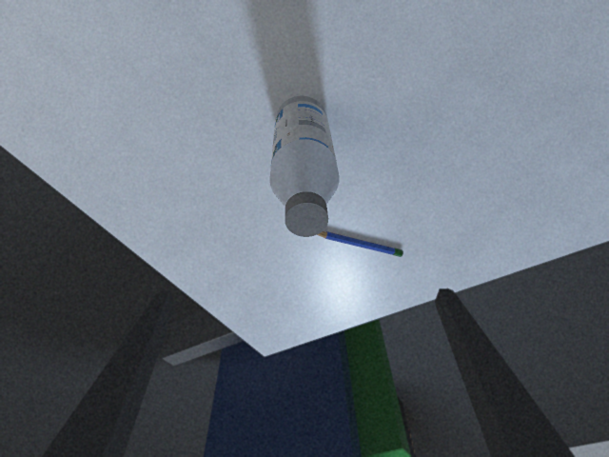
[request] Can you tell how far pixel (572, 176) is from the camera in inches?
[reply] 16.3
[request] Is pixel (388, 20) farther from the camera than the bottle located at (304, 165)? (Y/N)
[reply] Y
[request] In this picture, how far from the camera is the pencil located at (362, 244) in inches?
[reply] 18.2
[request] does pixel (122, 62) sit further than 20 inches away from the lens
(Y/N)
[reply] N
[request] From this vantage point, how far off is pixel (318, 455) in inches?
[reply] 52.9
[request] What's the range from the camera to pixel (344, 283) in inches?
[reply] 20.8
